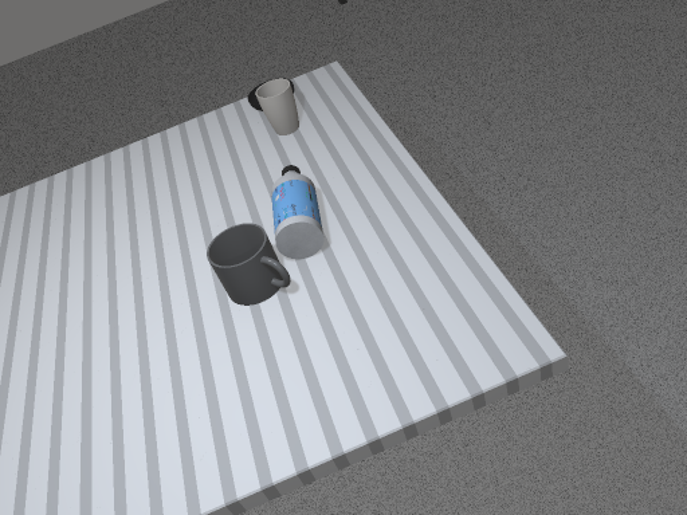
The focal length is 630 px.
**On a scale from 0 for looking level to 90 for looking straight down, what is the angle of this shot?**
About 42°

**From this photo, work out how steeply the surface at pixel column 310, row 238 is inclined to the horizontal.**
About 90°

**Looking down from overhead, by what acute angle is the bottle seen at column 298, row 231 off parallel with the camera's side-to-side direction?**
About 82°

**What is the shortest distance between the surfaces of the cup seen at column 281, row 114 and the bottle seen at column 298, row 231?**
About 166 millimeters

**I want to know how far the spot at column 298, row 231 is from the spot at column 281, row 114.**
About 336 millimeters

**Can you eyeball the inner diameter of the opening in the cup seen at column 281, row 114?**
About 59 millimeters

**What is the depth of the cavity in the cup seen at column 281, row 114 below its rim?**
About 81 millimeters

